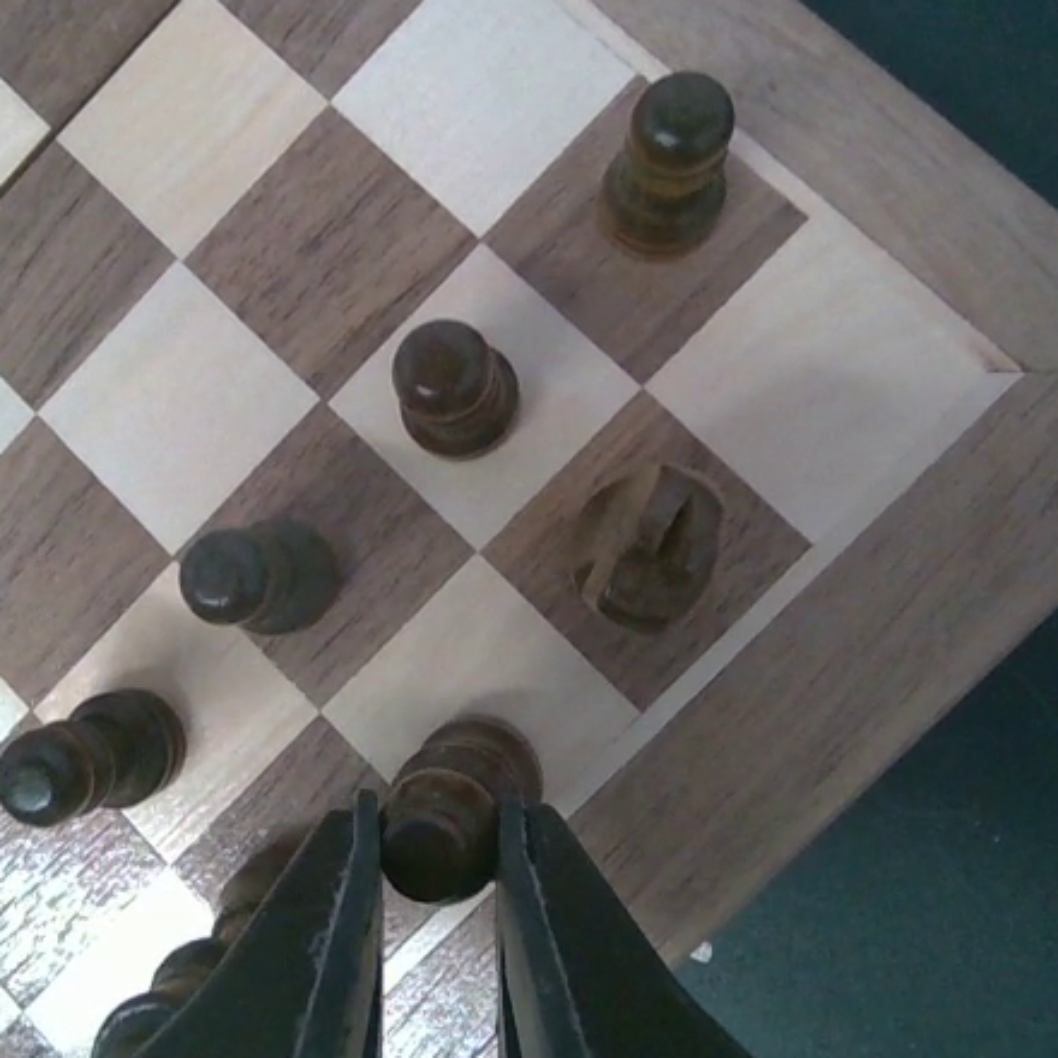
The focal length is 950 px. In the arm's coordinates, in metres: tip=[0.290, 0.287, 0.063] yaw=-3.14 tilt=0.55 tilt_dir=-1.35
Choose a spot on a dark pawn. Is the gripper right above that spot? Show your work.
Dark pawn: pixel (119, 749)
Where the gripper would land: (438, 856)
Gap right in the image ~ -0.042 m
Gap up in the image ~ 0.008 m
Image right, in the arm's axes = (cos(yaw), sin(yaw)) = (cos(-3.14), sin(-3.14)) = (-1.000, -0.002)
Image up, in the arm's axes = (-sin(yaw), cos(yaw)) = (0.002, -1.000)
Move = gap right * image right + gap up * image up = -0.042 * (-1.000, -0.002) + 0.008 * (0.002, -1.000) = (0.042, -0.008) m
Goal = tip + move = (0.290, 0.287) + (0.042, -0.008) = (0.332, 0.279) m
Distance to move = sqrt(0.042**2 + (-0.008)**2) = 0.043 m
Lined up (within 0.02 m)? 0.043 >= 0.02, so no
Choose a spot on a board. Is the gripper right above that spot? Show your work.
Board: pixel (119, 220)
Where the gripper would land: (438, 856)
Gap right in the image ~ -0.050 m
Gap up in the image ~ 0.082 m
Image right, in the arm's axes = (cos(yaw), sin(yaw)) = (cos(-3.14), sin(-3.14)) = (-1.000, -0.002)
Image up, in the arm's axes = (-sin(yaw), cos(yaw)) = (0.002, -1.000)
Move = gap right * image right + gap up * image up = -0.050 * (-1.000, -0.002) + 0.082 * (0.002, -1.000) = (0.050, -0.082) m
Goal = tip + move = (0.290, 0.287) + (0.050, -0.082) = (0.340, 0.205) m
Distance to move = sqrt(0.050**2 + (-0.082)**2) = 0.096 m
Lined up (within 0.02 m)? 0.096 >= 0.02, so no
